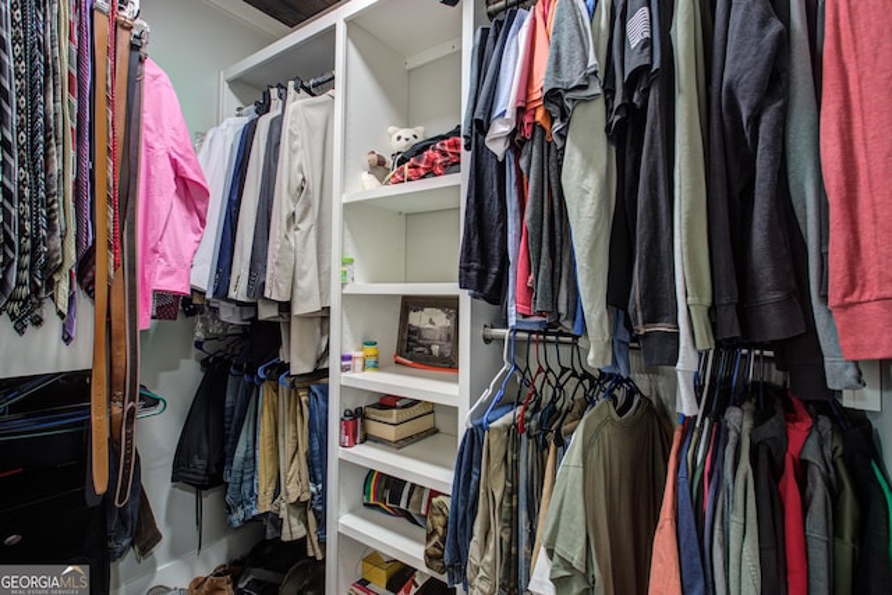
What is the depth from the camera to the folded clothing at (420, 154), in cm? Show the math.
Edges: (386, 180), (460, 150)
Actual size across the line of sight ~ 25.1 cm
Size in the image = sqrt((460 - 386)**2 + (180 - 150)**2) = 80 px
Focal length ~ 400 px
Depth = focal length * actual size / size in the image = 400 * 25.1 / 80 = 125.5 cm
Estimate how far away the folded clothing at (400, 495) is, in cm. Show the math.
Edges: (370, 470), (447, 496)
Actual size across the line of sight ~ 27.8 cm
Size in the image = sqrt((447 - 370)**2 + (496 - 470)**2) = 81 px
Depth = focal length * actual size / size in the image = 400 * 27.8 / 81 = 137.3 cm
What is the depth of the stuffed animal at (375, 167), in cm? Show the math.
Edges: (374, 150), (374, 188)
Actual size across the line of sight ~ 13.6 cm
Size in the image = 188 - 150 = 38 px
Depth = focal length * actual size / size in the image = 400 * 13.6 / 38 = 143.2 cm
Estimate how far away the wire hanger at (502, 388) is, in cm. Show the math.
Edges: (515, 331), (486, 429)
Actual size across the line of sight ~ 27.0 cm
Size in the image = sqrt((515 - 486)**2 + (429 - 331)**2) = 102 px
Depth = focal length * actual size / size in the image = 400 * 27.0 / 102 = 105.9 cm
